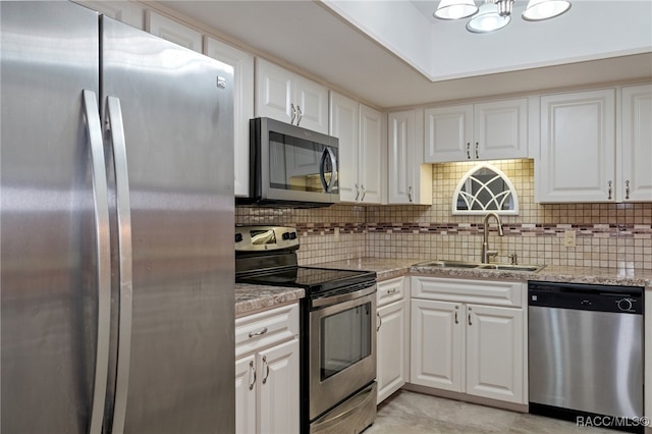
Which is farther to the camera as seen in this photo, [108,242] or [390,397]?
[390,397]

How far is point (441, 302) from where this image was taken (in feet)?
10.6

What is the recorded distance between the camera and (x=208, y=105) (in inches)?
56.0

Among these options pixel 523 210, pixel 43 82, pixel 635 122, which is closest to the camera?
pixel 43 82

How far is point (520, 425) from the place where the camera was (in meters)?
2.84

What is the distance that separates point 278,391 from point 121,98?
4.57 feet

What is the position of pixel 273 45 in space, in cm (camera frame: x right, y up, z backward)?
(-26, 85, -241)

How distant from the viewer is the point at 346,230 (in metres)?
3.88

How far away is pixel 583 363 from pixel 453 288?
2.76 feet

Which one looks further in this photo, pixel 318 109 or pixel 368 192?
pixel 368 192

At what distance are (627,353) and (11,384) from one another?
2927mm

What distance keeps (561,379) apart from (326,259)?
170cm

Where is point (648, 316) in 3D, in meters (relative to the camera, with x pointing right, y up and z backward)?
(1.77, -0.55, -2.66)

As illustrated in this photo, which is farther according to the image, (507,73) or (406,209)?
(406,209)

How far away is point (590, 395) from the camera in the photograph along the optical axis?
9.19 feet

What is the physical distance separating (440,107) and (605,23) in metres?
1.21

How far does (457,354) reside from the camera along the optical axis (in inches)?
125

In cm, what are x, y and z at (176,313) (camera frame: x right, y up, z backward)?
(-40, -26, -130)

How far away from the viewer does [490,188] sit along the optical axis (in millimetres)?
3668

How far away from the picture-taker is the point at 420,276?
10.8 feet

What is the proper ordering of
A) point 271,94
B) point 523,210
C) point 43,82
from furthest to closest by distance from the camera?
1. point 523,210
2. point 271,94
3. point 43,82

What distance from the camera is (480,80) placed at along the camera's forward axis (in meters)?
3.04

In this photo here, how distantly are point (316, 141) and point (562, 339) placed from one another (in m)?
1.86
